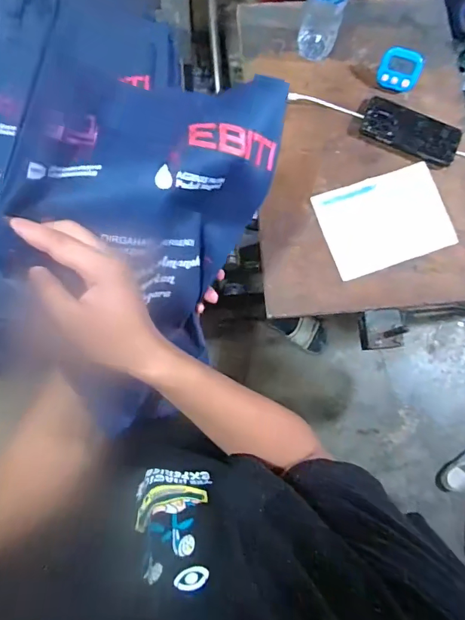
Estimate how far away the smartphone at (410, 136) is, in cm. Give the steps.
Edges: (358, 111), (457, 151)
Actual span across the view ≈ 18.2 cm
Span in the image = √((457 - 358)² + (151 - 111)²) = 107 px
Focal length ≈ 410 px
Depth = focal length × actual span / span in the image = 410 × 18.2 / 107 = 69.7 cm
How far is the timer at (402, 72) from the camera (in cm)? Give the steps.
Edges: (407, 48), (392, 91)
Actual span across the view ≈ 8.1 cm
Span in the image = √((407 - 392)² + (91 - 48)²) = 46 px
Depth = focal length × actual span / span in the image = 410 × 8.1 / 46 = 72.2 cm
